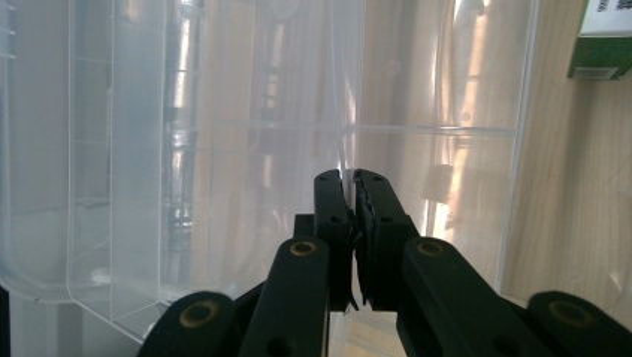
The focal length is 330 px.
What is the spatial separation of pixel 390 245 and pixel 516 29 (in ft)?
0.793

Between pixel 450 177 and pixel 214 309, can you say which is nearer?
pixel 214 309

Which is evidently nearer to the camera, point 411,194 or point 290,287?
point 290,287

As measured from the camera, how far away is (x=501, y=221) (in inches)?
9.93

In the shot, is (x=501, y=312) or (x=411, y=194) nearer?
(x=501, y=312)

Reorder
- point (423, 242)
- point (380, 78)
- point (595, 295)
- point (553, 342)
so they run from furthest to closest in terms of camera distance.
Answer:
point (380, 78)
point (595, 295)
point (423, 242)
point (553, 342)

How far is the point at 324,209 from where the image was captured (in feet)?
0.290

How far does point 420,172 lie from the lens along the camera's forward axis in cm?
28.6

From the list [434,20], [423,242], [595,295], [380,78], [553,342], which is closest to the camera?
[553,342]

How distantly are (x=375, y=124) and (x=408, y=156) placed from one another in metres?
0.044

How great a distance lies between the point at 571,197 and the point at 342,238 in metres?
0.226

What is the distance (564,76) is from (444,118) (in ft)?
0.273

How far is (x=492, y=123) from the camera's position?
252mm

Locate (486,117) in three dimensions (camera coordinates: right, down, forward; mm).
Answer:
(134, -48, 254)

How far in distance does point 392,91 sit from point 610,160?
165 millimetres

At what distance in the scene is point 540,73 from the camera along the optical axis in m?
0.232

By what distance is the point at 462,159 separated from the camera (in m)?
0.266

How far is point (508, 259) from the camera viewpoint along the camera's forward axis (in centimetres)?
25.1

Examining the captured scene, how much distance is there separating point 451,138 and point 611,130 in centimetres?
10.0

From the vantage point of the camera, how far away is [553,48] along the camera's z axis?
22.7 cm

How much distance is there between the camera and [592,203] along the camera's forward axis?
0.221 meters

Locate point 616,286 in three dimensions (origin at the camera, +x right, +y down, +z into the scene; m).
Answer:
(0.202, 0.072, 0.217)

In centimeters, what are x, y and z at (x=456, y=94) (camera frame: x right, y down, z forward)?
(11.5, -6.9, 26.5)
